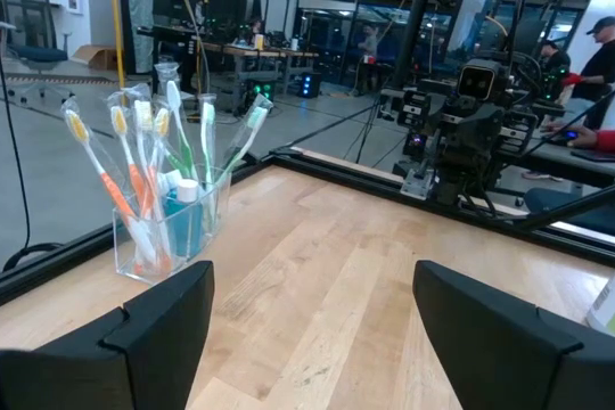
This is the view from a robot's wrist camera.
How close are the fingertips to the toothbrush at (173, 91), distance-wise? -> Distance is 36.7 cm.
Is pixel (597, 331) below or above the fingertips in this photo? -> Pixel (597, 331) appears below the fingertips in the photo.
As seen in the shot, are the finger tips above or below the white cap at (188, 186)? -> The finger tips appear below the white cap at (188, 186) in the shot.
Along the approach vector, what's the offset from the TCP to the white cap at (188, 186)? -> Around 30.3 cm to go.
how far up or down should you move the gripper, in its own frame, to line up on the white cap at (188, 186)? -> Go 6.3 cm down.
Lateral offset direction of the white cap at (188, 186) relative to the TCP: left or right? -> Should be left.
